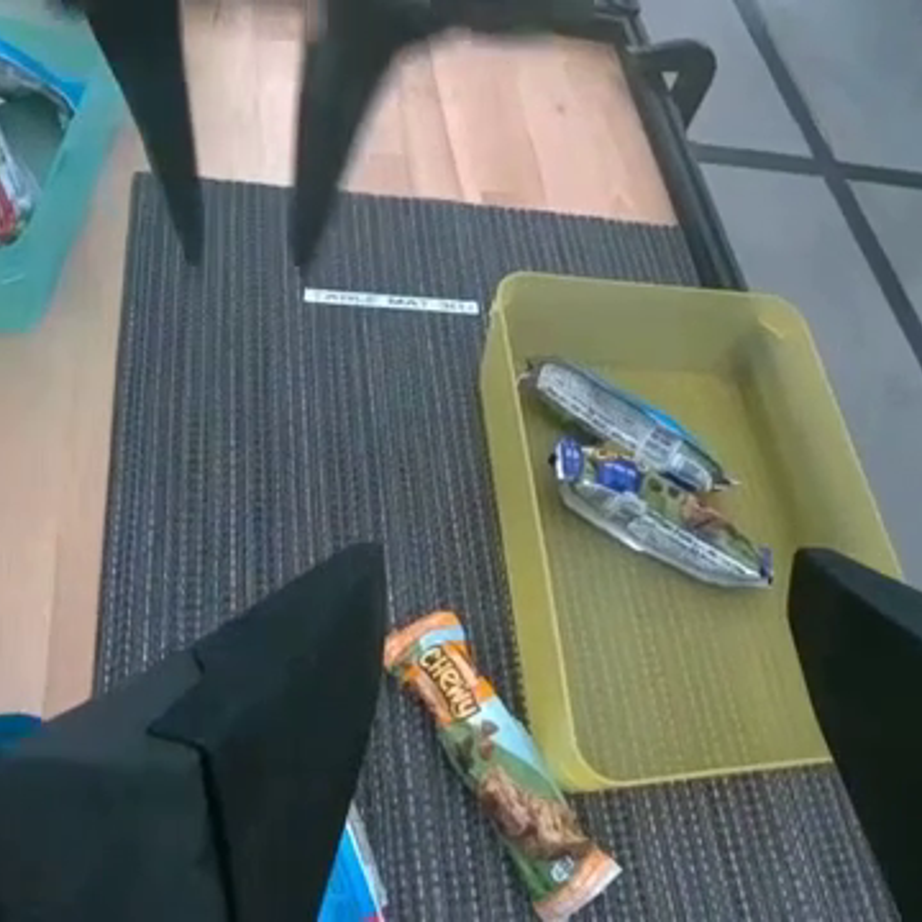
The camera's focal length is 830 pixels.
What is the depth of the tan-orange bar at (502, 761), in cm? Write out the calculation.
True size ≈ 3.2 cm
Endpoints: (467, 783), (533, 743)
Size in the image = √((533 − 467)² + (783 − 743)²) = 77 px
Depth = focal length × true size / size in the image = 830 × 3.2 / 77 = 34.5 cm
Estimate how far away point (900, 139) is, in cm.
244.4
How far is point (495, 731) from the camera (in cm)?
34.9
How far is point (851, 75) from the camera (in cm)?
256.3
